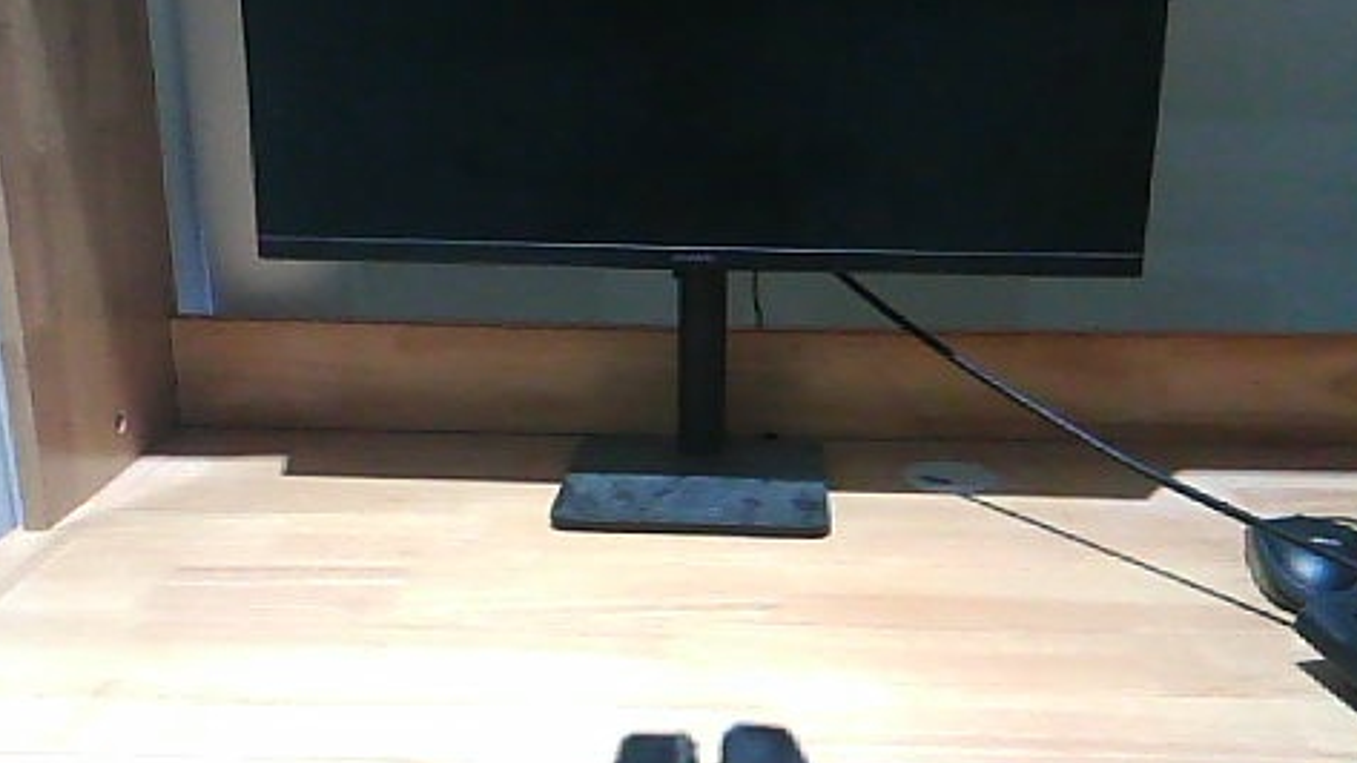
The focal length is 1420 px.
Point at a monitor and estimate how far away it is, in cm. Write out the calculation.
Location: (710, 35)
Edges: (253, 185), (1149, 185)
Size in the image = 1149 − 253 = 896 px
Actual size ≈ 53.3 cm
Depth = focal length × actual size ÷ size in the image = 1420 × 53.3 ÷ 896 = 84.5 cm
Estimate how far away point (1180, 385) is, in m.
1.070
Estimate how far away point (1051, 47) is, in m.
0.822
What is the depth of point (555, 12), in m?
0.826
